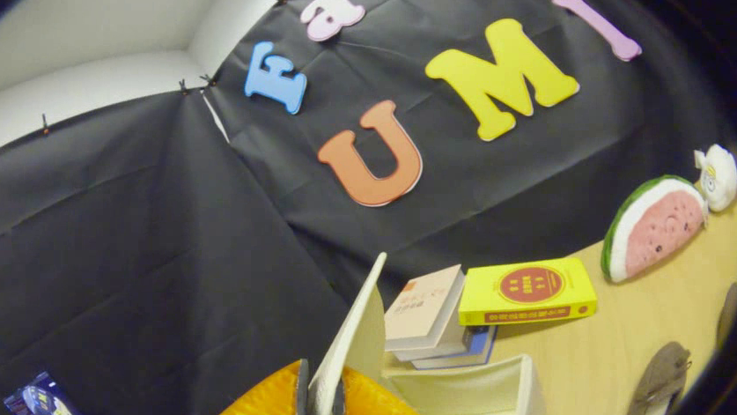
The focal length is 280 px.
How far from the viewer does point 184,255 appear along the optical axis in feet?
2.495

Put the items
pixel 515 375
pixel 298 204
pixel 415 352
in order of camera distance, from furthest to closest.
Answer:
pixel 298 204, pixel 415 352, pixel 515 375

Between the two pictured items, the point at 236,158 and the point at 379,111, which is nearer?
the point at 379,111

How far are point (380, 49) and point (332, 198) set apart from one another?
1.936 ft

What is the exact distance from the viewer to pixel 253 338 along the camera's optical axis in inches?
30.10

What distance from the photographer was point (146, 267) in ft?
2.168

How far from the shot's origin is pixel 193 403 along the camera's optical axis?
1.770ft

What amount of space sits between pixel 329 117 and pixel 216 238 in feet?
1.957

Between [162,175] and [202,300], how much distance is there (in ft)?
1.741

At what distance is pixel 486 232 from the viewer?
75.9 cm

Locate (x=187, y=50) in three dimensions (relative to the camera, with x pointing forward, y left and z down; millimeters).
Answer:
(1245, 1079, -1206)

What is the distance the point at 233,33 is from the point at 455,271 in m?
1.489

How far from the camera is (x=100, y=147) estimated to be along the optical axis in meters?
0.662

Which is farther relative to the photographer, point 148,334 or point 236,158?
point 236,158

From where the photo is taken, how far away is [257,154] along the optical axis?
1005mm

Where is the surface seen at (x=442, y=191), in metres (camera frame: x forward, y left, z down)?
(0.787, -0.211, -0.054)

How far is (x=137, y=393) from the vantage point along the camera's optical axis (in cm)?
44.0
